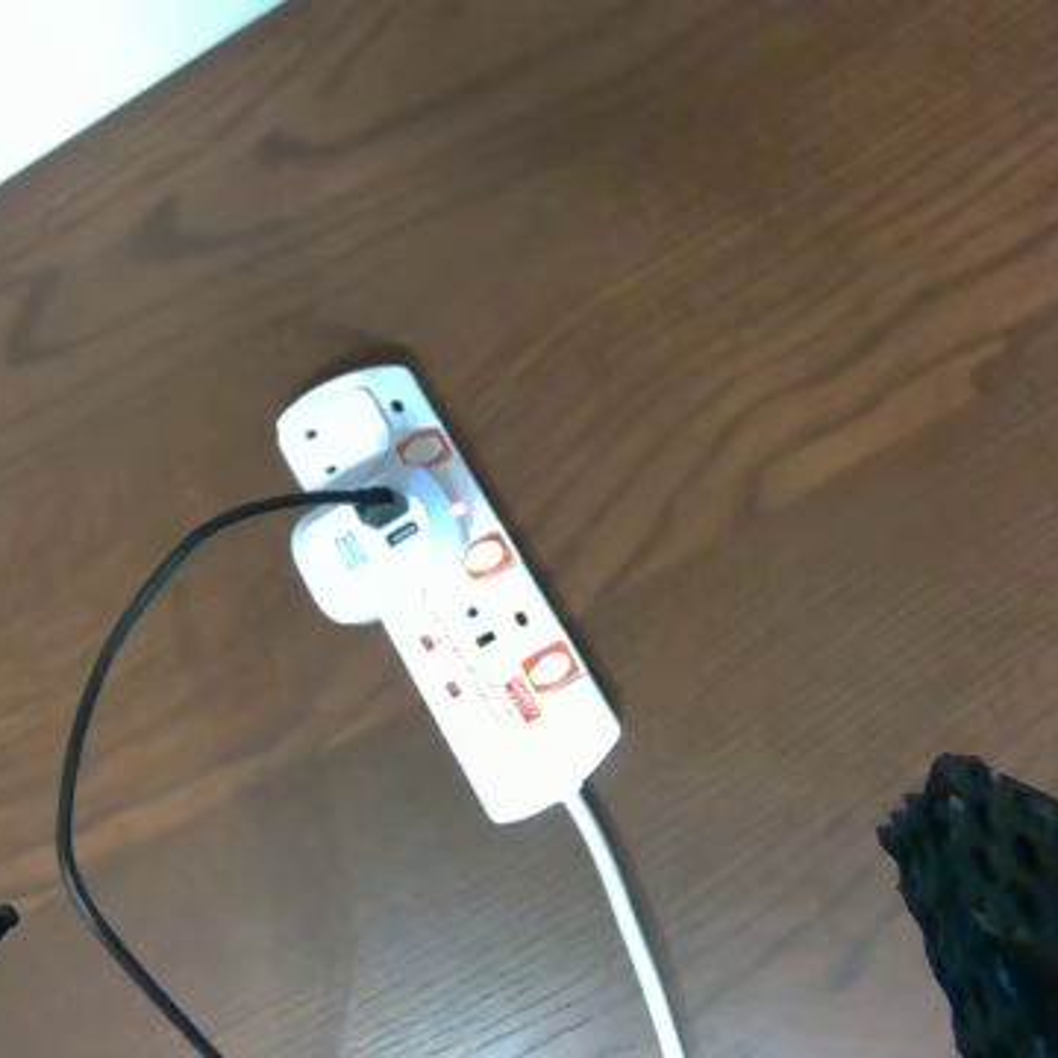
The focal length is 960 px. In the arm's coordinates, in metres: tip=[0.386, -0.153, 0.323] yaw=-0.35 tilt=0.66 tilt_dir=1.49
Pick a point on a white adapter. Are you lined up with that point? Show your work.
White adapter: pixel (409, 562)
Going straight down, the gripper lands at: (548, 760)
Offset right in the image ≈ -0.052 m
Offset up in the image ≈ 0.078 m
Image right, in the arm's axes = (cos(yaw), sin(yaw)) = (cos(-0.35), sin(-0.35)) = (0.939, -0.343)
Image up, in the arm's axes = (-sin(yaw), cos(yaw)) = (0.343, 0.939)
Move = offset right · image right + offset up · image up = -0.052 · (0.939, -0.343) + 0.078 · (0.343, 0.939) = (-0.022, 0.091) m
Goal = tip + move = (0.386, -0.153) + (-0.022, 0.091) = (0.364, -0.062) m
Length of the move = √((-0.022)² + 0.091²) = 0.094 m
Lined up (within 0.02 m)? 0.094 ≥ 0.02, so no
